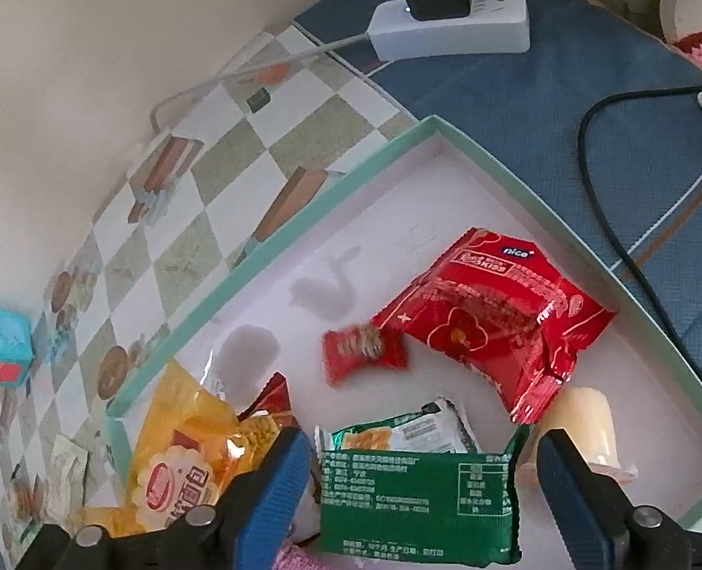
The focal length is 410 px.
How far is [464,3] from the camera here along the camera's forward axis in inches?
8.72

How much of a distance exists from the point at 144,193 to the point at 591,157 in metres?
0.370

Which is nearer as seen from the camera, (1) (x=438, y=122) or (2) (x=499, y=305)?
(2) (x=499, y=305)

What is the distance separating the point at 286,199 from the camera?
26.7cm

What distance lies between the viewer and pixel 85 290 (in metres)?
0.363

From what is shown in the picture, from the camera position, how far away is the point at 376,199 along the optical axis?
236mm

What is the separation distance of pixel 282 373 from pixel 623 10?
0.407m

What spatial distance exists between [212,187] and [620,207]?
0.933 ft

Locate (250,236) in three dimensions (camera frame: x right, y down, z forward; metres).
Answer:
(-0.068, -0.033, 0.271)

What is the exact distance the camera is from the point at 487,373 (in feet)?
0.499

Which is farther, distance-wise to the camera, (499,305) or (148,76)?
(148,76)

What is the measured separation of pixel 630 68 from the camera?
0.200 metres

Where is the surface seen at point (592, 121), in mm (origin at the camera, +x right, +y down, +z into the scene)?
(136, -100, 199)

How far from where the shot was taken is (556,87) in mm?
217

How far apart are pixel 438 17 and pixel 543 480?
0.920 feet

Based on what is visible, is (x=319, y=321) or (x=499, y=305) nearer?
(x=499, y=305)

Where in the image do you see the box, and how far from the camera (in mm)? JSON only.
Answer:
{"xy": [305, 227], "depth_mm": 229}

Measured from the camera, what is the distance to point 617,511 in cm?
6.2
